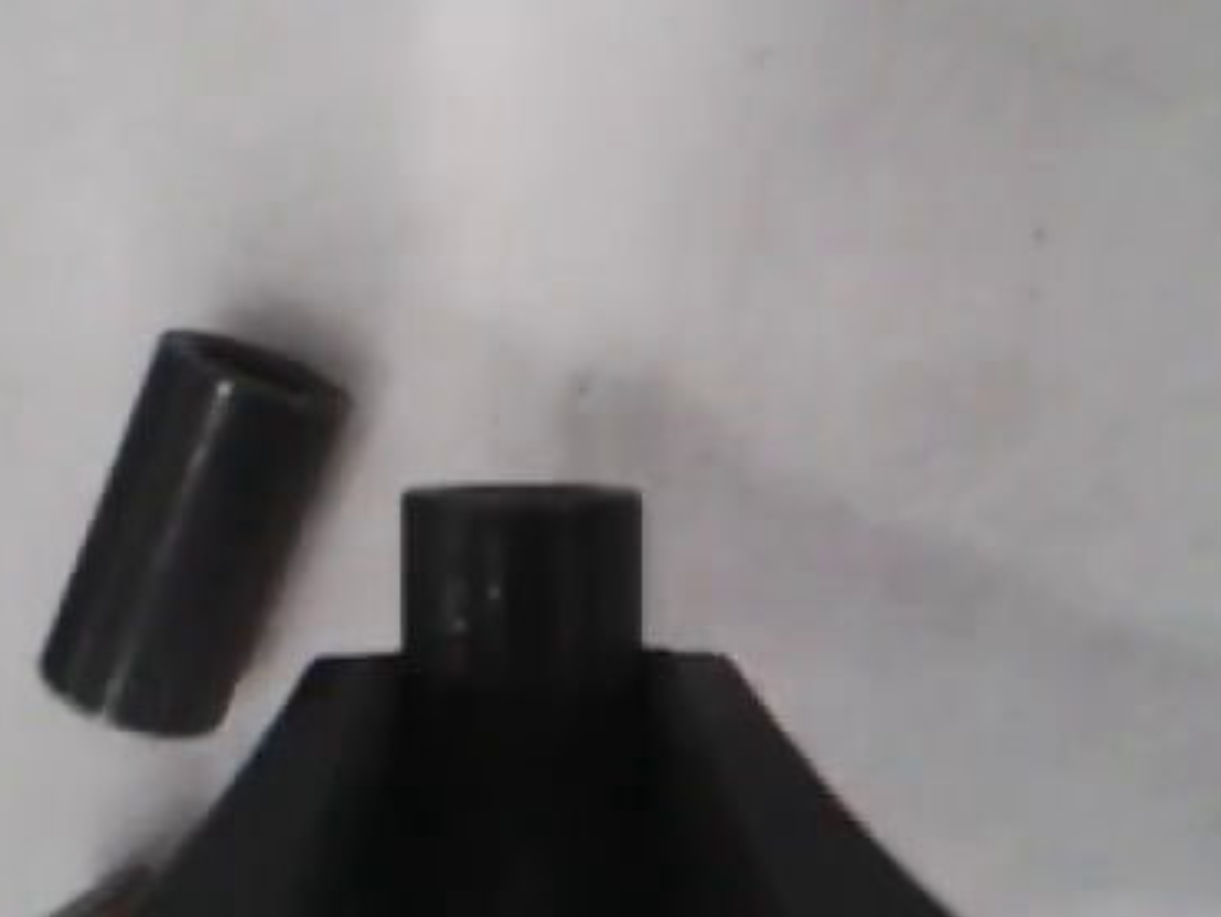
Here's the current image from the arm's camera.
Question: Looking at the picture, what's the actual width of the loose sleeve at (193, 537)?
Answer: About 0.017 metres, judging by the image.

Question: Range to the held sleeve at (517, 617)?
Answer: Depth: 0.108 metres.

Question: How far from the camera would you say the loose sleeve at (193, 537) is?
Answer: I'd estimate 0.133 metres.

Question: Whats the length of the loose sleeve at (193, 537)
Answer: About 0.034 metres, I think.

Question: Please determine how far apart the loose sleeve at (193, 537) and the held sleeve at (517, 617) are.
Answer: Somewhere around 0.036 metres.

